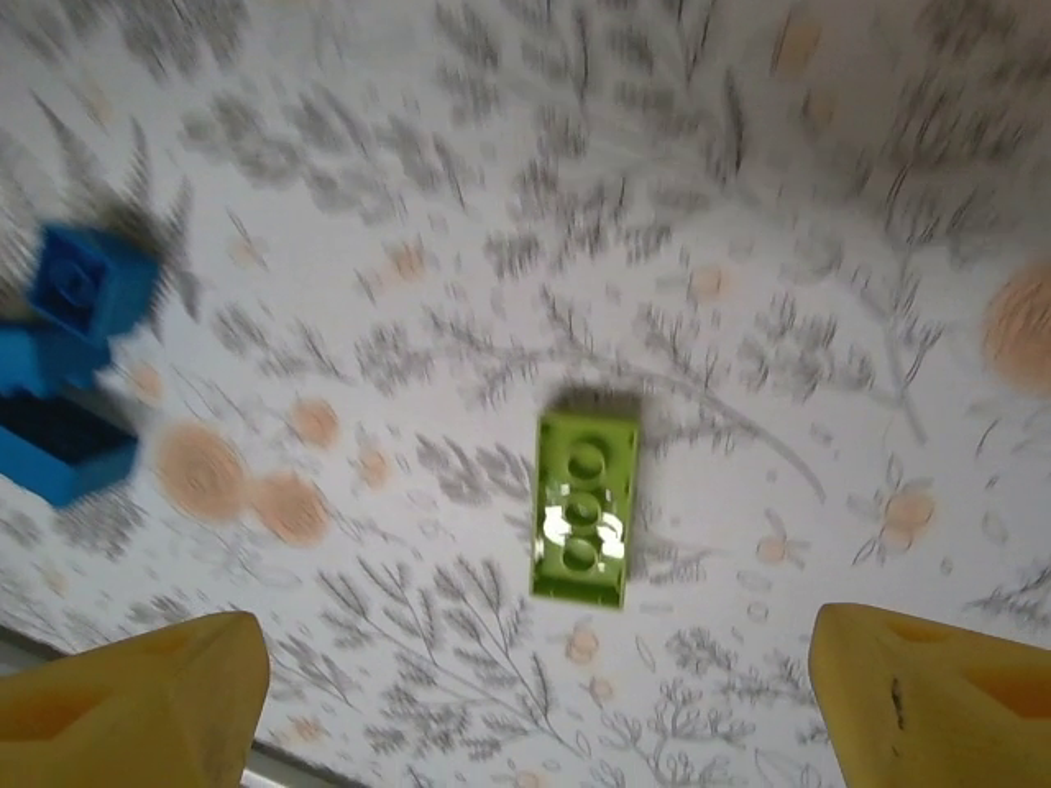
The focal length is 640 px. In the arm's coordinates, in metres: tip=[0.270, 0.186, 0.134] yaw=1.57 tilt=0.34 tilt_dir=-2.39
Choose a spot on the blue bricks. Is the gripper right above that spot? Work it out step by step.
Blue bricks: at (58, 437)
Where the gripper would land: (617, 440)
Offset right in the image ≈ -0.205 m
Offset up in the image ≈ -0.006 m
Image right, in the arm's axes = (cos(yaw), sin(yaw)) = (cos(1.57), sin(1.57)) = (0.001, 1.000)
Image up, in the arm's axes = (-sin(yaw), cos(yaw)) = (-1.000, 0.001)
Move = offset right × image right + offset up × image up = -0.205 × (0.001, 1.000) + (-0.006) × (-1.000, 0.001) = (0.006, -0.205) m
Target = tip + move = (0.270, 0.186) + (0.006, -0.205) = (0.276, -0.019) m
Distance to move = √(0.006² + (-0.205)²) = 0.205 m
Lined up (within 0.02 m)? 0.205 ≥ 0.02, so no
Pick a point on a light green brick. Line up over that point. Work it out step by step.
Light green brick: at (585, 511)
Where the gripper would land: (617, 440)
Offset right in the image ≈ -0.010 m
Offset up in the image ≈ -0.024 m
Image right, in the arm's axes = (cos(yaw), sin(yaw)) = (cos(1.57), sin(1.57)) = (0.001, 1.000)
Image up, in the arm's axes = (-sin(yaw), cos(yaw)) = (-1.000, 0.001)
Move = offset right × image right + offset up × image up = -0.010 × (0.001, 1.000) + (-0.024) × (-1.000, 0.001) = (0.024, -0.010) m
Target = tip + move = (0.270, 0.186) + (0.024, -0.010) = (0.294, 0.176) m
Distance to move = √(0.024² + (-0.010)²) = 0.026 m
Lined up already (within 0.02 m)? 0.026 ≥ 0.02, so no
